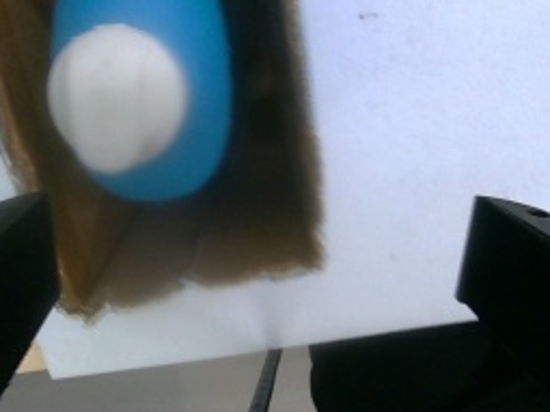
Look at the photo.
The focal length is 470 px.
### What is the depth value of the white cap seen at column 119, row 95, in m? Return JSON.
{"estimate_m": 0.099}

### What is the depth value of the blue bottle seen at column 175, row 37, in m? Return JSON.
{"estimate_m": 0.118}

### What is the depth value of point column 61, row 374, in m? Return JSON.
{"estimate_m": 0.358}

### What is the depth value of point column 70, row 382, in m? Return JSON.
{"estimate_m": 1.125}

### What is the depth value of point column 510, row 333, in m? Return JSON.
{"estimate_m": 0.093}

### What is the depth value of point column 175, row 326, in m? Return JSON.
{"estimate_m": 0.348}

